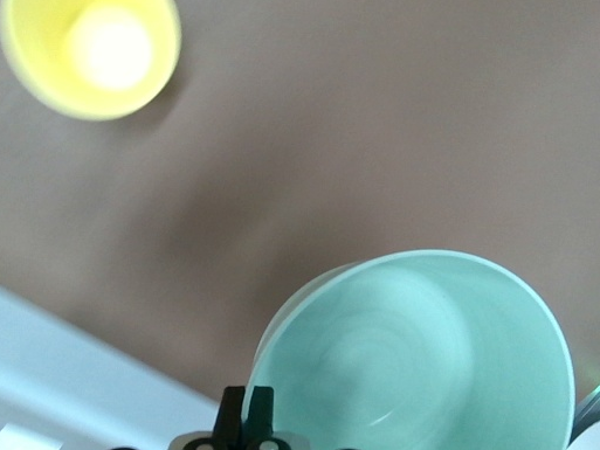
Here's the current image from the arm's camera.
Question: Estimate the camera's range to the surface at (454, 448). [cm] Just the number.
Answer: 19.9

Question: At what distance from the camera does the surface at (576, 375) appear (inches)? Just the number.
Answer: 20.0

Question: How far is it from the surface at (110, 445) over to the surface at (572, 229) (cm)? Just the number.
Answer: 43.4

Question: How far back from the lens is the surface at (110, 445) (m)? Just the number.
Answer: 0.247

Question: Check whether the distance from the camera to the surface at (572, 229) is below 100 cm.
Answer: Yep.

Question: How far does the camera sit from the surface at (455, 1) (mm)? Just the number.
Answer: 346

